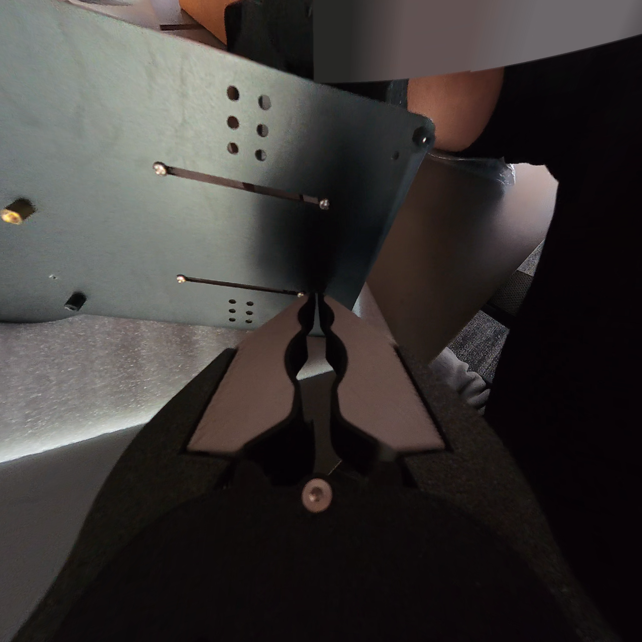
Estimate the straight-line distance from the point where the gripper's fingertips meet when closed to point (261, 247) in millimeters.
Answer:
42

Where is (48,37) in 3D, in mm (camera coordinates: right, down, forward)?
(-77, -80, 76)

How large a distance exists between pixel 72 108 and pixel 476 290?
276 mm

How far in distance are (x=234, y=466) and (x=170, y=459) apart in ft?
0.05

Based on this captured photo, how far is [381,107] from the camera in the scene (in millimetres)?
95

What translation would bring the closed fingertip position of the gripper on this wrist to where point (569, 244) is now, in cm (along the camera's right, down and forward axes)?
(18.3, -4.2, 4.6)

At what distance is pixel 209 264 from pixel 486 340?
1.25 m

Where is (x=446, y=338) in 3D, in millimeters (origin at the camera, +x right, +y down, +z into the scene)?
(99, 14, 212)

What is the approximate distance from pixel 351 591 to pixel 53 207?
0.527ft

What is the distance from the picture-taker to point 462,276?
0.825 feet

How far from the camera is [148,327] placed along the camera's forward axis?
0.554 feet

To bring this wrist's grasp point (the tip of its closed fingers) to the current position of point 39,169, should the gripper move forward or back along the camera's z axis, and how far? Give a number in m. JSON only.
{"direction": "back", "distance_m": 0.052}

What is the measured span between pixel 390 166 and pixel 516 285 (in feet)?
0.91

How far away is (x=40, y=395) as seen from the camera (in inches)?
5.56

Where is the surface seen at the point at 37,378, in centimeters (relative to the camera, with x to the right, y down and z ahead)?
(-15.2, 3.1, 14.5)

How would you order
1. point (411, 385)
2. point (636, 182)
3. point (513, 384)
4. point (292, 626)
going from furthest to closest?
point (513, 384)
point (636, 182)
point (411, 385)
point (292, 626)

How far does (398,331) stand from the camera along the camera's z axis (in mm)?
207

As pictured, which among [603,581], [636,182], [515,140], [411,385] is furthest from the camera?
[515,140]

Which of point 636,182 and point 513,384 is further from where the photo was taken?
point 513,384

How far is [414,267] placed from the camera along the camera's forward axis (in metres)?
0.24

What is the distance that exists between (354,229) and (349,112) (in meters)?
0.04

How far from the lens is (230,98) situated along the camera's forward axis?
0.09 meters

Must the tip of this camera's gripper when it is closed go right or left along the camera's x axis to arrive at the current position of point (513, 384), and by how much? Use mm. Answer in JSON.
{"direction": "right", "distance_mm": 154}

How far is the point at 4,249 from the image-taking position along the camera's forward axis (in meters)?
0.12

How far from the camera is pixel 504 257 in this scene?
0.28m

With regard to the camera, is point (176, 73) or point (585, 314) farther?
point (585, 314)

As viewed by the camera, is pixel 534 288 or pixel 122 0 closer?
pixel 534 288
